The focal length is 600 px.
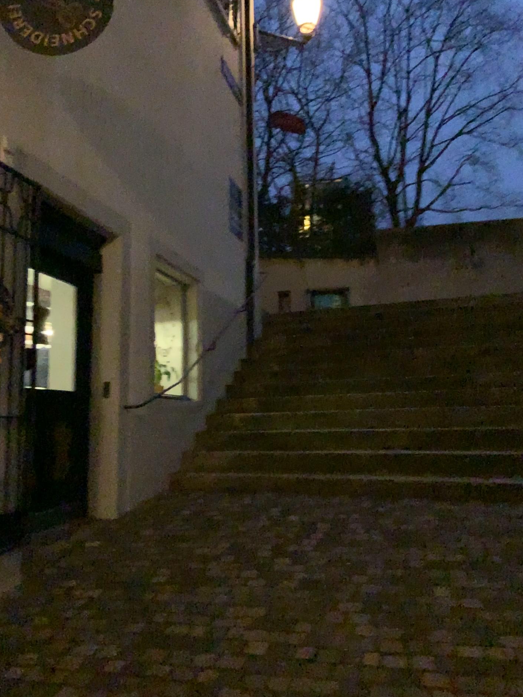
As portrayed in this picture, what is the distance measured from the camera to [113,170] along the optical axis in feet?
14.5

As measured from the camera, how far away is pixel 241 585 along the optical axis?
2953mm

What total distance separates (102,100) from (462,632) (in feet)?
13.2

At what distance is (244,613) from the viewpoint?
2.66m

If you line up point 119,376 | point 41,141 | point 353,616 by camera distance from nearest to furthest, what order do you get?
1. point 353,616
2. point 41,141
3. point 119,376

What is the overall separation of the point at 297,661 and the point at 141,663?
0.60 metres

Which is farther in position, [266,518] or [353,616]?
[266,518]

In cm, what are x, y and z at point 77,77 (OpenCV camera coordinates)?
(-124, -182, 397)

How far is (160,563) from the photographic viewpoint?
3339mm

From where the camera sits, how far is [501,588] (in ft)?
8.93

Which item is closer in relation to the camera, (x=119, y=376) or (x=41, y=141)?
(x=41, y=141)

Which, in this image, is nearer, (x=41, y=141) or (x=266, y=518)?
(x=41, y=141)

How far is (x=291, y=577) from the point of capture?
300 cm

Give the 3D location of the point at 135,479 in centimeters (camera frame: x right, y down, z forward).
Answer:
(-96, 100, 457)

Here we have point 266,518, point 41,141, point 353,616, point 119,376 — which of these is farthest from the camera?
point 119,376

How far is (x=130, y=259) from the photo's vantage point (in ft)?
15.2

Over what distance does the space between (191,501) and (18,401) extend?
1816 millimetres

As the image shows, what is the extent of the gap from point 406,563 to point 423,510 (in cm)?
93

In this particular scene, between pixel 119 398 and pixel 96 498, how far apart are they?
0.74 meters

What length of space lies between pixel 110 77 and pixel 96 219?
1.15 m

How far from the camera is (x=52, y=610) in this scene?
9.25 feet

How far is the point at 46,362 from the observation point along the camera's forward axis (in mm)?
4433

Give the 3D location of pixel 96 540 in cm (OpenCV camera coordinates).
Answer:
(-104, 122, 378)
